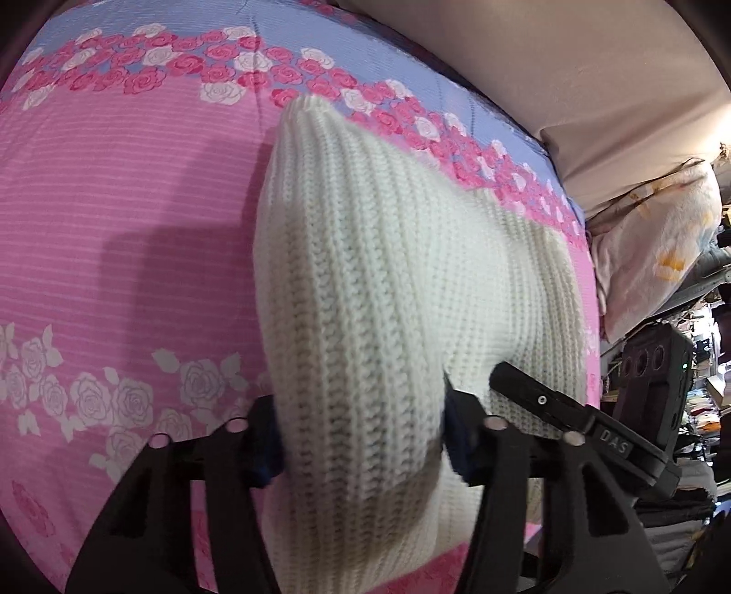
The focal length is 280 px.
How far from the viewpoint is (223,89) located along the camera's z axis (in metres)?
0.148

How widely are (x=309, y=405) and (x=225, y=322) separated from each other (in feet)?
0.233

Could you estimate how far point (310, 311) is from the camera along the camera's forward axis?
85 millimetres

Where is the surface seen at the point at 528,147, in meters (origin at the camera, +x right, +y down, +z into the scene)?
(0.336, -0.307, 0.432)

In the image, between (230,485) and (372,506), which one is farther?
(372,506)

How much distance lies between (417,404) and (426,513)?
0.048m

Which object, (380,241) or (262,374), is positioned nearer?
(380,241)

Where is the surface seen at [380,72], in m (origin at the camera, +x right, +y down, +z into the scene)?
(0.022, -0.270, 0.254)

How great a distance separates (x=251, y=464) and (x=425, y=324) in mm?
70

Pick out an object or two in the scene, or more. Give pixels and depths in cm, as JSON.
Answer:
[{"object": "pink rose-patterned bedsheet", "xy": [128, 237], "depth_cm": 10.3}]

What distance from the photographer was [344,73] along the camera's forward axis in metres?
0.222

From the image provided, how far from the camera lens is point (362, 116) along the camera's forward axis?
21.7 cm

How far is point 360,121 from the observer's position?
21.4 centimetres

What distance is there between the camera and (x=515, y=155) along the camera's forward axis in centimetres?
38.4

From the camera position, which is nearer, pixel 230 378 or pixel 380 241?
pixel 380 241

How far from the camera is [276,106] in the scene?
0.561 feet

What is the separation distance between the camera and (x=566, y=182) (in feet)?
1.583

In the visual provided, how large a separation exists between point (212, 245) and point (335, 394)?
10.2cm
